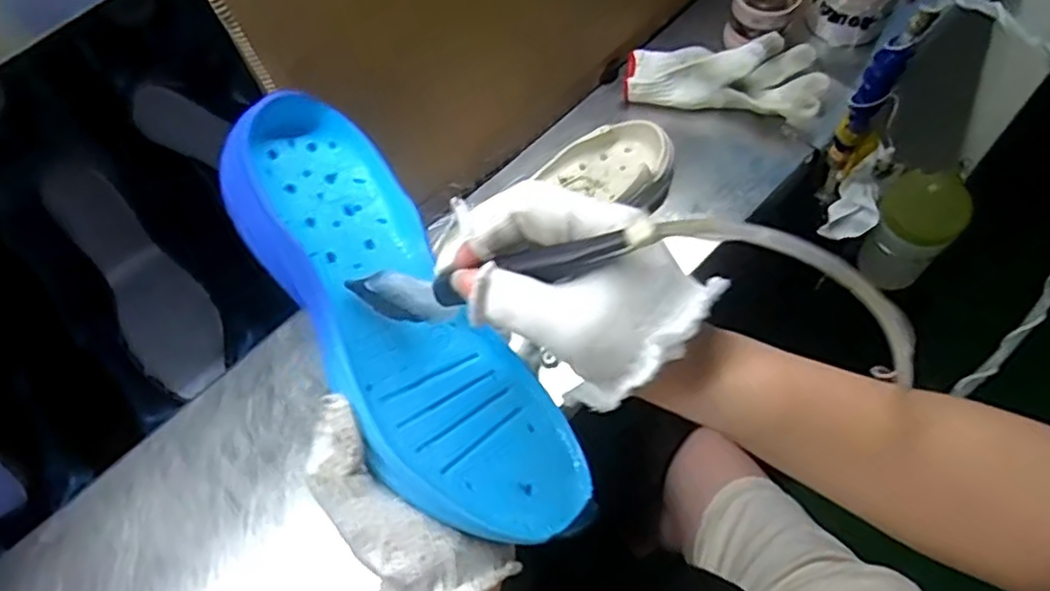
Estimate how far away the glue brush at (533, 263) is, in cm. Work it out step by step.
Opposite edges: (355, 293), (658, 237)
Real size parallel to the image plane ≈ 13.8 cm
Size in the image = √((658 − 355)² + (293 − 237)²) = 308 px
Focal length ≈ 700 px
Distance = focal length × real size / size in the image = 700 × 13.8 / 308 = 31.4 cm
